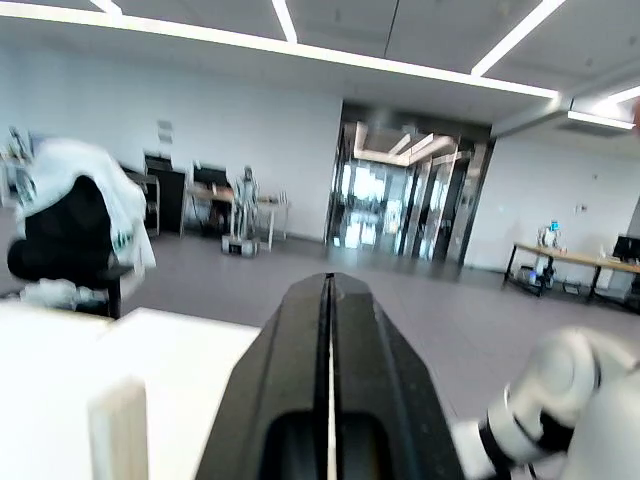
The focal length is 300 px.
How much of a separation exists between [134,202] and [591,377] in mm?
1729

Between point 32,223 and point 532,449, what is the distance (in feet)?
6.283

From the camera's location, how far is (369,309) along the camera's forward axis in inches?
2.83

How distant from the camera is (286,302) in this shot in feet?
0.254

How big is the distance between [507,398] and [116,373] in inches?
24.96

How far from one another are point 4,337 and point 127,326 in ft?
0.705

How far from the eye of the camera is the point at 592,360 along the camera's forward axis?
284 mm

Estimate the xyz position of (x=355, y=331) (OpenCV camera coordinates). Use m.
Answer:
(0.006, 0.015, 0.066)

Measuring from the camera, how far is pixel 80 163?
1.356m

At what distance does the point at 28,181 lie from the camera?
4.440ft

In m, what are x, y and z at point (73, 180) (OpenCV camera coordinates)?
(-1.133, -0.366, 1.360)

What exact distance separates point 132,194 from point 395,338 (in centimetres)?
172.9

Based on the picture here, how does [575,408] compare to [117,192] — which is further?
[117,192]

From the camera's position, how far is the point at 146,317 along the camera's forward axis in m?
0.767

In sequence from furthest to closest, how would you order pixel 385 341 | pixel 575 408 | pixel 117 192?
pixel 117 192, pixel 575 408, pixel 385 341

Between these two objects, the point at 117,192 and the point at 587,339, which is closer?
the point at 587,339

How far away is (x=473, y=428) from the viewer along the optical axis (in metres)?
0.381

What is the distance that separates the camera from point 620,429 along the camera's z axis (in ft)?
0.787

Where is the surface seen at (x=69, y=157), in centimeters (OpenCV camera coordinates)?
(-114.4, -46.6, 134.9)

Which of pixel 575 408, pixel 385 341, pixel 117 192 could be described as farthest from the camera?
pixel 117 192

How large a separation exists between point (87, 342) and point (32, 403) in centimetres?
18.7

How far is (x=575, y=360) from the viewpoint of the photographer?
290 millimetres

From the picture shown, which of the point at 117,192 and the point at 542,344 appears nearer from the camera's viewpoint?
the point at 542,344
